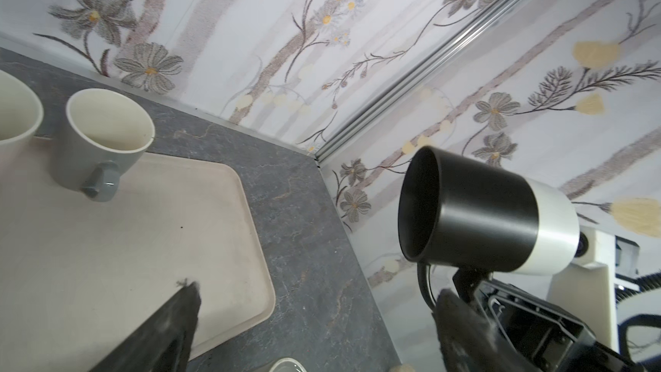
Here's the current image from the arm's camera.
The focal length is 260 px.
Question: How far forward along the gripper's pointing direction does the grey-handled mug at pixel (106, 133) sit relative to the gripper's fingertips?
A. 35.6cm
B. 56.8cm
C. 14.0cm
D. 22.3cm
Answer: D

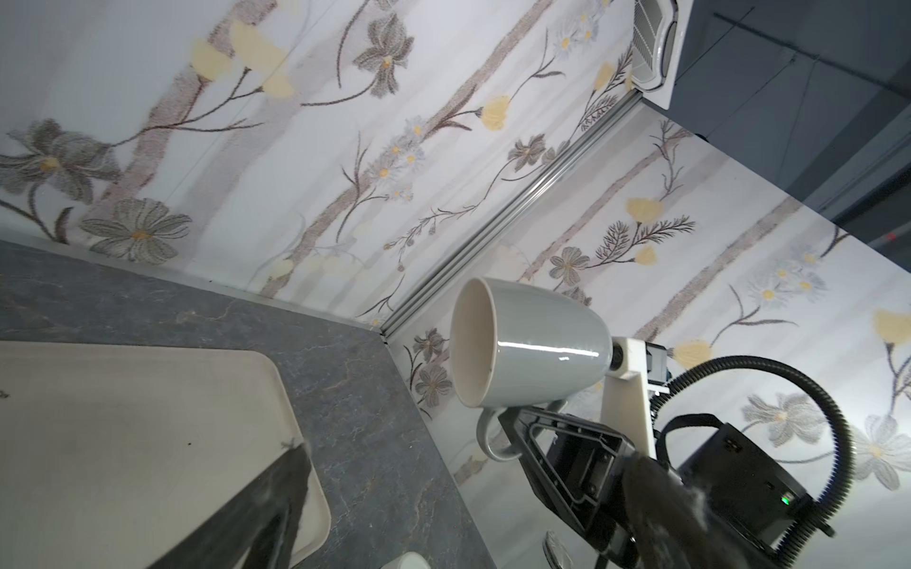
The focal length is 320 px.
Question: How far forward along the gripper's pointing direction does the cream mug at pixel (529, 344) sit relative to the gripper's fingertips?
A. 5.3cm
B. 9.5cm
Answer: B

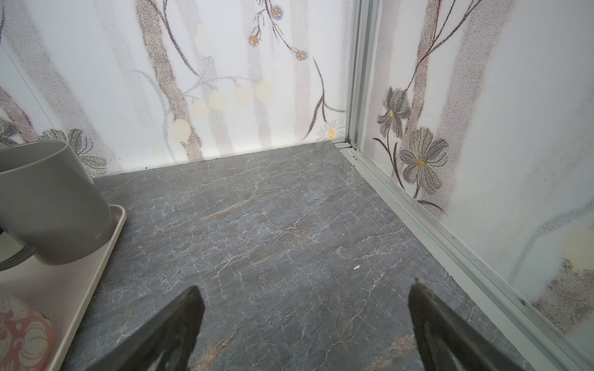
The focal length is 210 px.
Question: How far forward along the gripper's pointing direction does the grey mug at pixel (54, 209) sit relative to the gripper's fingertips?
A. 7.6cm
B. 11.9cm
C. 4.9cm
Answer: B

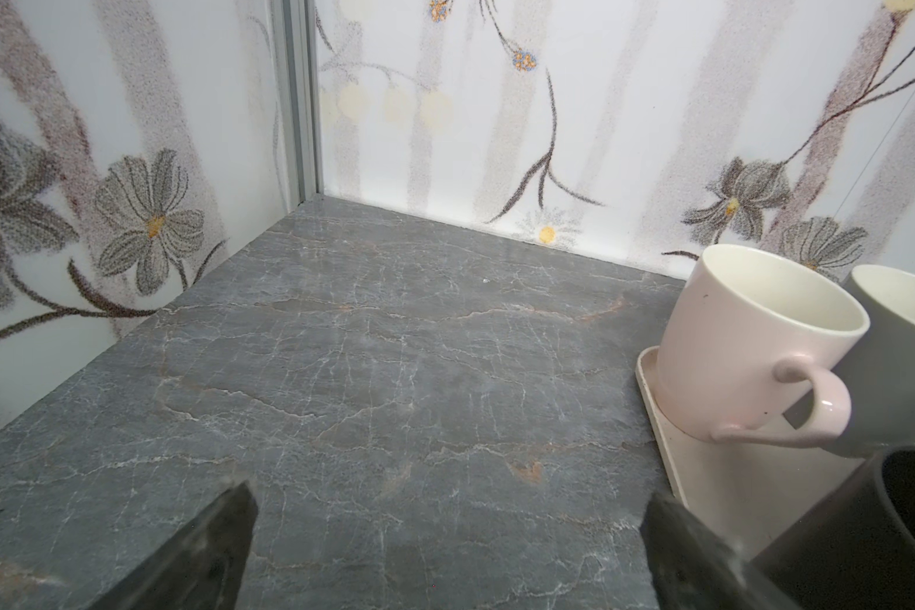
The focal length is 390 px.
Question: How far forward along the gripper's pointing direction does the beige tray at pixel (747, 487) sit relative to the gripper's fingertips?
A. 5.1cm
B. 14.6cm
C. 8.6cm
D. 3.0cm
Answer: C

